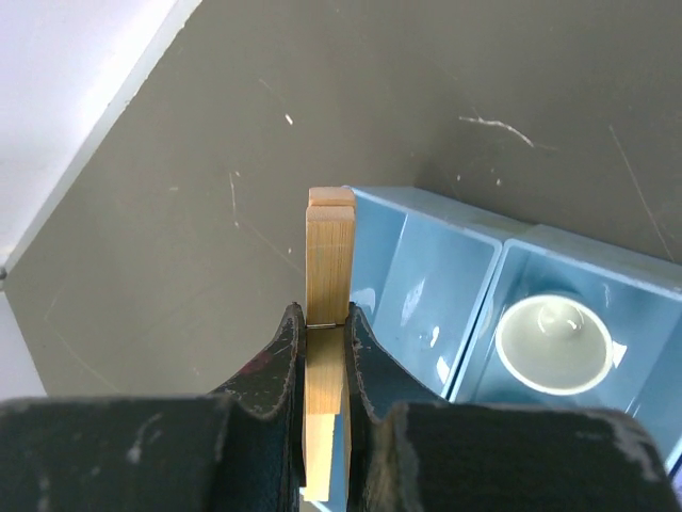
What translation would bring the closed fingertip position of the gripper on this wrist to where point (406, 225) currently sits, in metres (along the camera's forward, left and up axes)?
(0.098, -0.042, 0.040)

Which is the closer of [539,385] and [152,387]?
[539,385]

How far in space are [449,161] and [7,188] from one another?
19.35 inches

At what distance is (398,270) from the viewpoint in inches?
10.05

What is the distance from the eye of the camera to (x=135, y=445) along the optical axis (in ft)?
0.11

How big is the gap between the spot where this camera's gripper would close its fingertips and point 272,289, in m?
0.17

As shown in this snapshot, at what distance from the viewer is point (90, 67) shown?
36.1cm

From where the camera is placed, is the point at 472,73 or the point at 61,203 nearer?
the point at 472,73

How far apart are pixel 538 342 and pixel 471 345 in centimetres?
5.4

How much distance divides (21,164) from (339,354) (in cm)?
49.3

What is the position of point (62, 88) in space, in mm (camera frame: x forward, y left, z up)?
(369, 249, 153)

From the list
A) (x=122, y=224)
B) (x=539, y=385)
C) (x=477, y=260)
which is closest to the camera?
(x=539, y=385)

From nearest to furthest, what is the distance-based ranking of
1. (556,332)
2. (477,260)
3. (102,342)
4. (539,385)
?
(539,385)
(556,332)
(477,260)
(102,342)

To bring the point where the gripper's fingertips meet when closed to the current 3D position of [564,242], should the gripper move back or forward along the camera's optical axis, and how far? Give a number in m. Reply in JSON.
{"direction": "forward", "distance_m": 0.020}

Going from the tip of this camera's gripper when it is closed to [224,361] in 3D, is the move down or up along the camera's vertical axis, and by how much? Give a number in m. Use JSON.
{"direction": "down", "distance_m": 0.068}

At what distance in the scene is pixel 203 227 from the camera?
347 millimetres

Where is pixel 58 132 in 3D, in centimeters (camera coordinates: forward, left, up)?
(41.7, 28.6, 12.8)

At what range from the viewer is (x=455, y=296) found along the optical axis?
0.24 metres

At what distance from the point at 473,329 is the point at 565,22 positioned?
0.486 feet

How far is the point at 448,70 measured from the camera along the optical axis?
22.2 cm

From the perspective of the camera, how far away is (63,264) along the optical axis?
489 millimetres

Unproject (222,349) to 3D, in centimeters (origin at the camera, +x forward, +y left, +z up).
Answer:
(36.0, 10.3, -7.8)

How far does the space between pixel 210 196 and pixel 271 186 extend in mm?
66

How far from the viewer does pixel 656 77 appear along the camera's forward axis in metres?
0.18

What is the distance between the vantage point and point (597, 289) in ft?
0.65

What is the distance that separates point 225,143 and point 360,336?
0.821 ft
